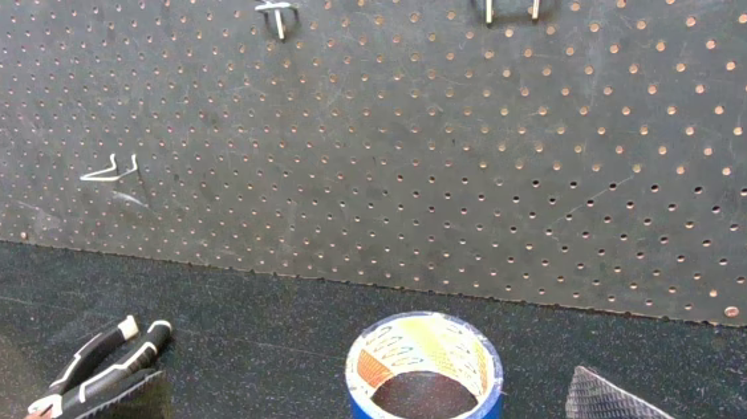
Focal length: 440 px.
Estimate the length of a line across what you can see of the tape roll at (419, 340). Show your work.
Actual span ≈ 8.0 cm
Edge pixels: (351, 395), (501, 392)
Span in the image = √((501 − 351)² + (395 − 392)²) = 150 px
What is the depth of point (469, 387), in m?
0.288
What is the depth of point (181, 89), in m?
0.385
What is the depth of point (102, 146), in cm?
43.9
